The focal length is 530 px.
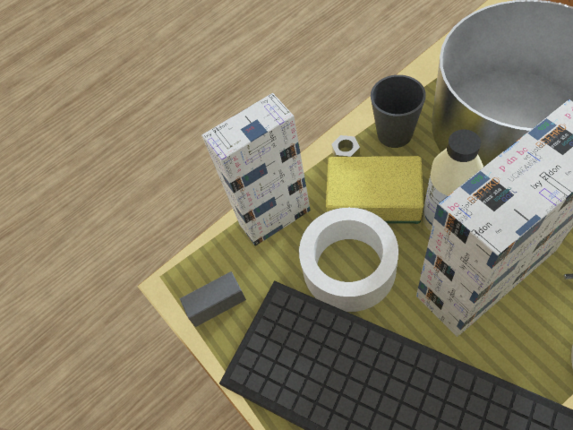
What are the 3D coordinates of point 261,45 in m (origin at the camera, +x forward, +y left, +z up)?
(2.150, 0.099, 0.686)

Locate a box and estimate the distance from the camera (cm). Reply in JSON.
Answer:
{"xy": [260, 167], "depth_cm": 54.6}

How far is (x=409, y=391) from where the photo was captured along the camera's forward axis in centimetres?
53.7

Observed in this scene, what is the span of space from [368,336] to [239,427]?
3.272 feet

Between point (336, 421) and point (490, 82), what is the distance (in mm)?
492

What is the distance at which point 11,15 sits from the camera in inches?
96.99

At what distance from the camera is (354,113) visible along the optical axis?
744 millimetres

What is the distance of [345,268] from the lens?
63.0cm

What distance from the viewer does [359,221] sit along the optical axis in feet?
1.98

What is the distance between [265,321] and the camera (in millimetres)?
593

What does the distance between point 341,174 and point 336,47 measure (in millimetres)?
1572

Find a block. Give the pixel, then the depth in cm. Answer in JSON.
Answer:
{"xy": [212, 299], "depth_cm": 59.8}

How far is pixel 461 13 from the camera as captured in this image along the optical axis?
2092 mm

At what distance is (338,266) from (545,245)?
222mm

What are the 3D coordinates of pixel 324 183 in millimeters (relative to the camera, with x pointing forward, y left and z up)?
(693, -50, 41)

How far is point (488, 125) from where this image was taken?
57.7 cm

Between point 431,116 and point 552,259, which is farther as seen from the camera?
point 431,116

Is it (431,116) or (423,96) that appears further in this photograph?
(431,116)

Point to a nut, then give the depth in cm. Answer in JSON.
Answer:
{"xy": [344, 143], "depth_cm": 71.0}
